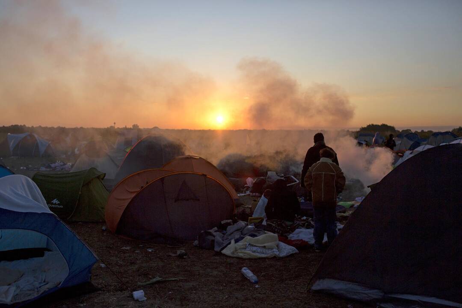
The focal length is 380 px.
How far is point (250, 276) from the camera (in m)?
5.574
